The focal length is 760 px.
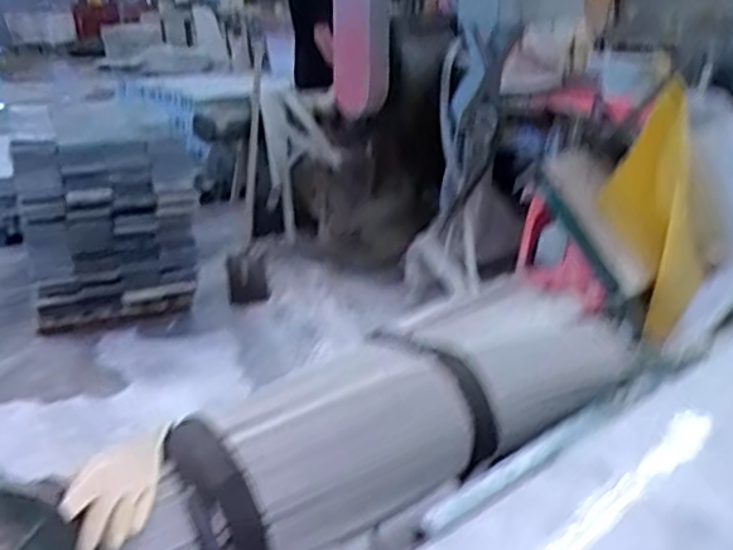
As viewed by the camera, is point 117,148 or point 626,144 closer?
point 626,144

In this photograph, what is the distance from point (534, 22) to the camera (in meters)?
2.432

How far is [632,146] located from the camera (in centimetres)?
132.4

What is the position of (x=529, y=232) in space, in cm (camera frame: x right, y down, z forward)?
(45.1, -11.7, 210.6)

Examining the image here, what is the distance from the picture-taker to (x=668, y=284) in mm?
1326

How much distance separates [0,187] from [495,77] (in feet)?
4.922

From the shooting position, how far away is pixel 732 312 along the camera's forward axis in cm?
126.1

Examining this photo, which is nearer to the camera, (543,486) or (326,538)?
(543,486)

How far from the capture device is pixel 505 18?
234.0 cm

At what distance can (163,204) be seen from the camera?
2.020m

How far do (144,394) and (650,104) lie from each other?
1.394 m

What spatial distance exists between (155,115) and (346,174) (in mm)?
727

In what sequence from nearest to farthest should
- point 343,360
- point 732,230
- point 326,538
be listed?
point 326,538 → point 343,360 → point 732,230

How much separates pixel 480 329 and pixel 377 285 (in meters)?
1.345

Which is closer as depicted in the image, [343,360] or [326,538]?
[326,538]

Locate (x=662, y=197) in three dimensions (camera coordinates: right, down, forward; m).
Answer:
(0.529, -0.138, 1.355)

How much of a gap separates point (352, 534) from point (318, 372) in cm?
23.4

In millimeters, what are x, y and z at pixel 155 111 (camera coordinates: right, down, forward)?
(-591, -458, 2130)

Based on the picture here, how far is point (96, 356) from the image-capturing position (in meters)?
1.942

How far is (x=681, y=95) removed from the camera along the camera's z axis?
129.9 cm

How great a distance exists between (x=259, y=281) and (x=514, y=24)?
3.742 feet

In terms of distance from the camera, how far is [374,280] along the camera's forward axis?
2.536 m

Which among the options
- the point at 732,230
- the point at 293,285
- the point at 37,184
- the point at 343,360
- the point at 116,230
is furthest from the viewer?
the point at 293,285
